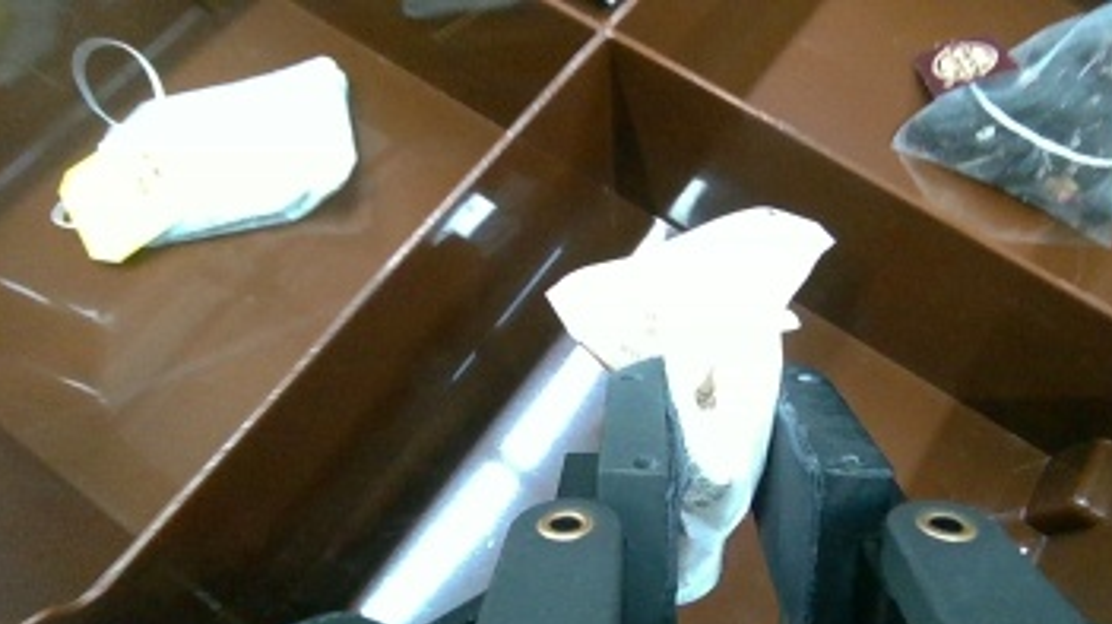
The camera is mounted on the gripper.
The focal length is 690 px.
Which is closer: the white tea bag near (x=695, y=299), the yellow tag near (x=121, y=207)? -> white tea bag
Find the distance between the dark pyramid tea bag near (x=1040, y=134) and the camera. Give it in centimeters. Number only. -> 15.5
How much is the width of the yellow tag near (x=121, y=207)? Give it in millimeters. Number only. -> 22
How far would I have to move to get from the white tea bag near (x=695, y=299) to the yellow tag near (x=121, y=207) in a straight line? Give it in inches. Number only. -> 5.6
